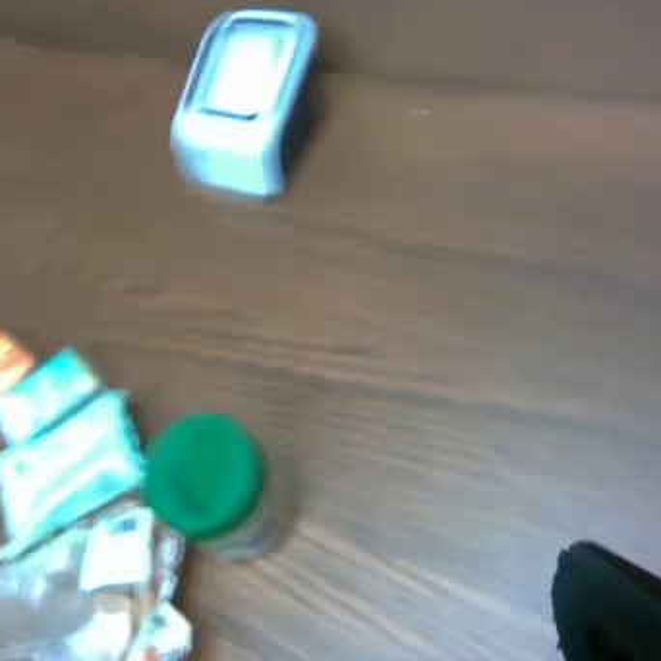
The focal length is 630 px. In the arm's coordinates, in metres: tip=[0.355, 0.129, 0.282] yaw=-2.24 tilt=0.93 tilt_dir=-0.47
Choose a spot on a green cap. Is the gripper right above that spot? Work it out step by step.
Green cap: pixel (205, 457)
Spot straight below the gripper: (396, 640)
Error right in the image ≈ -0.087 m
Error up in the image ≈ 0.086 m
Image right, in the arm's axes = (cos(yaw), sin(yaw)) = (cos(-2.24), sin(-2.24)) = (-0.620, -0.784)
Image up, in the arm's axes = (-sin(yaw), cos(yaw)) = (0.784, -0.620)
Move = error right × image right + error up × image up = -0.087 × (-0.620, -0.784) + 0.086 × (0.784, -0.620) = (0.121, 0.015) m
Goal = tip + move = (0.355, 0.129) + (0.121, 0.015) = (0.476, 0.144) m
Length of the move = √(0.121² + 0.015²) = 0.122 m
Lined up (within 0.02 m)? 0.122 ≥ 0.02, so no
